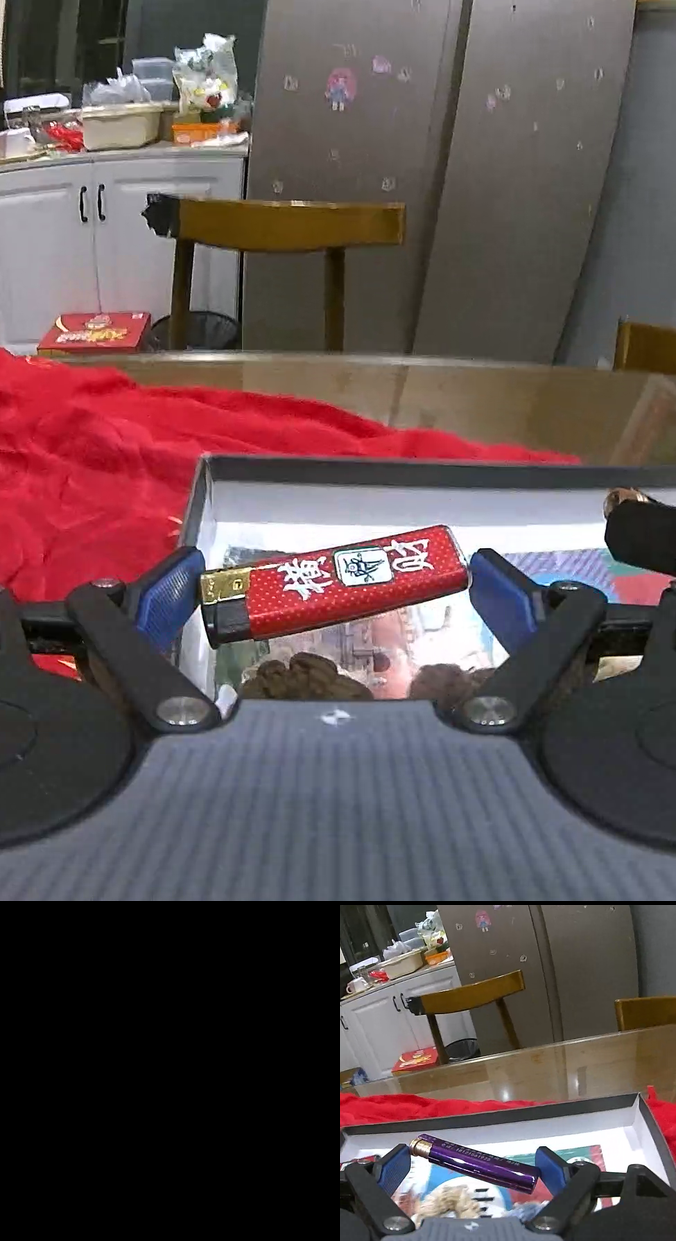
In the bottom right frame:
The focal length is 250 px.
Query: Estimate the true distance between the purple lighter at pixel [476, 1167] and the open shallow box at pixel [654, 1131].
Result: About 15.2 centimeters.
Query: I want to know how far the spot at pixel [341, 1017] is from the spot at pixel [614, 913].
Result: About 186.3 centimeters.
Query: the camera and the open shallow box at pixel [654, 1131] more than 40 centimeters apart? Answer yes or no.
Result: No.
